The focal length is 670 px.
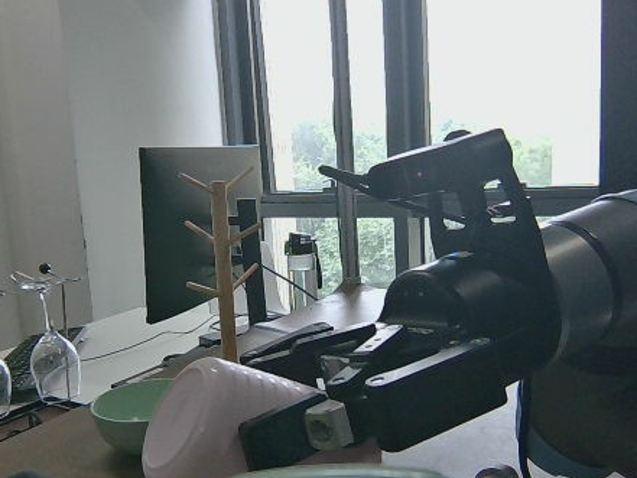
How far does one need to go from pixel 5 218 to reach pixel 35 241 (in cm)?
15.8

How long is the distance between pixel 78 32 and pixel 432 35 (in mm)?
1424

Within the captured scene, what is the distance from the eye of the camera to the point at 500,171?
1.100 ft

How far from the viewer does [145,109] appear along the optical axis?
277.4cm

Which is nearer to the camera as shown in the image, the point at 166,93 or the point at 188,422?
the point at 188,422

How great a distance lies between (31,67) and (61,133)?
10.48 inches

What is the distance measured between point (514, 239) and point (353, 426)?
137mm

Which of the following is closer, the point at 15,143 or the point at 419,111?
the point at 15,143

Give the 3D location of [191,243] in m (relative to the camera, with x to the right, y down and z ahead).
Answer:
(-0.248, 0.008, 1.304)

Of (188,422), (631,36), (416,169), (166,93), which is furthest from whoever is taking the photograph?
(166,93)

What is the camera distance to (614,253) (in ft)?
1.175

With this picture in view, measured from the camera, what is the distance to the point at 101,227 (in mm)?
2547

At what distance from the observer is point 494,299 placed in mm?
320

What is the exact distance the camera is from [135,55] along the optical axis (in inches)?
106.65

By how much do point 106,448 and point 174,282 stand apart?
0.517 meters

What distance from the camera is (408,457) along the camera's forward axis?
2.337ft

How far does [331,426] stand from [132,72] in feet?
8.750

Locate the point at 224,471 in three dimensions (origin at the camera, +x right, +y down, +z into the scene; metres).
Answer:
(-0.035, 0.086, 0.245)

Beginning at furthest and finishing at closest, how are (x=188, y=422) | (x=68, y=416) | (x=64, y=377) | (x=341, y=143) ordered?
(x=341, y=143), (x=64, y=377), (x=68, y=416), (x=188, y=422)

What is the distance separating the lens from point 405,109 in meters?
2.909

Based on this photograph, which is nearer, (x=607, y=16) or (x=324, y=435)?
(x=324, y=435)

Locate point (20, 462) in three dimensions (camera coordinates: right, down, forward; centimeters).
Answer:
(-33.3, 25.1, 73.1)

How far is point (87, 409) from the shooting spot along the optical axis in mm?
889
